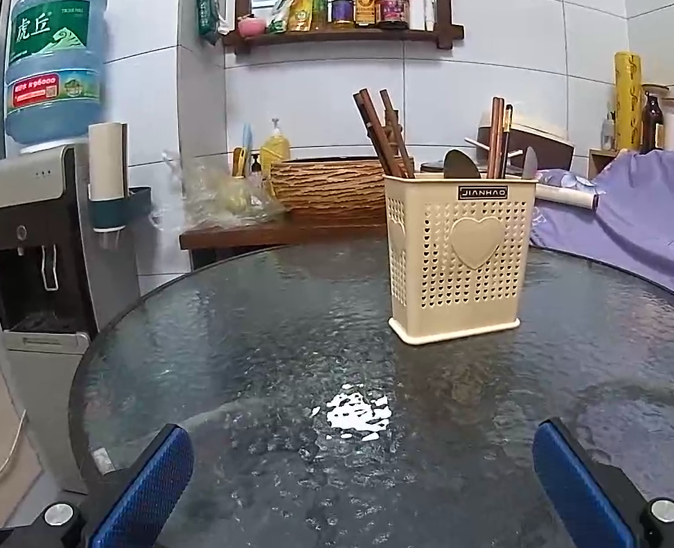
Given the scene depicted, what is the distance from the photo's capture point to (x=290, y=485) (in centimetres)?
23.2

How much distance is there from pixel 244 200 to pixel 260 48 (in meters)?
0.630

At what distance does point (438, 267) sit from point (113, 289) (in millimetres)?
863

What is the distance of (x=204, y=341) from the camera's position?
0.428 meters

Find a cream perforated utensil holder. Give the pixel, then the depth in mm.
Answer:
(459, 259), 384 mm

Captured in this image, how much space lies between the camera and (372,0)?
45.03 inches

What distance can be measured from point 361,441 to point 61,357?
899 millimetres

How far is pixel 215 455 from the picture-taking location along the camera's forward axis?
0.854ft

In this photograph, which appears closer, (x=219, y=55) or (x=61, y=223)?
(x=61, y=223)

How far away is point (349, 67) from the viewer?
1294mm

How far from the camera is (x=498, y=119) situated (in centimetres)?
44.0

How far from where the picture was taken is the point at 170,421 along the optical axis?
296mm

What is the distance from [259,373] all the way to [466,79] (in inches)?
50.78

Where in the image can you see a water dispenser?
(40, 245)

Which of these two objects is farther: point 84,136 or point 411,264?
point 84,136

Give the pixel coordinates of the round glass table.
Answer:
(296,363)

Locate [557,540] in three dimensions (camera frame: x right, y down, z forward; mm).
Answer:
(115, 140, 169)

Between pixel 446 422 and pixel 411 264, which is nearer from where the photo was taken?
pixel 446 422

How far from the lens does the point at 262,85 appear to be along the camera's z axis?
4.332 feet

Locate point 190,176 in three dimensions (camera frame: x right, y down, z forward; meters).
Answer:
(-0.377, -0.252, 1.026)
